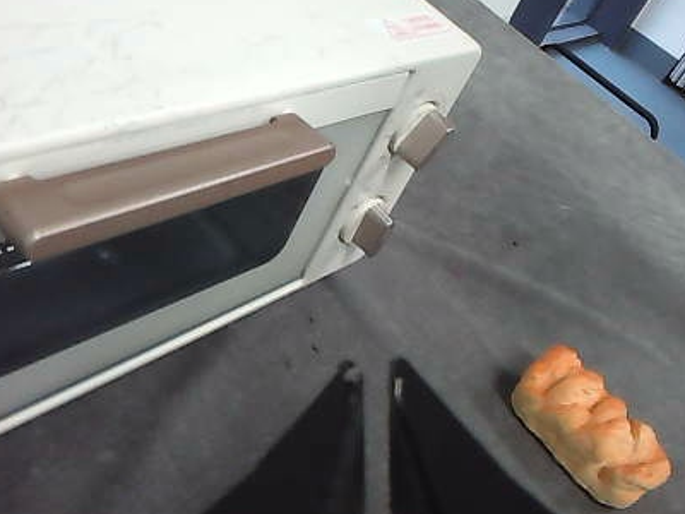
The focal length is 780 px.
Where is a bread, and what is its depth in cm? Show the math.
Position in the image: (591, 424)
Opposite edges: (557, 462), (621, 400)
Size in pixels = sqrt((621 - 557)^2 + (462 - 400)^2) = 89 px
Actual size ≈ 5.6 cm
Depth = focal length * actual size / size in pixels = 780 * 5.6 / 89 = 49.1 cm
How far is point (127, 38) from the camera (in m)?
0.29
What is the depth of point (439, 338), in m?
0.54
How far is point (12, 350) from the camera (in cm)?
32.2
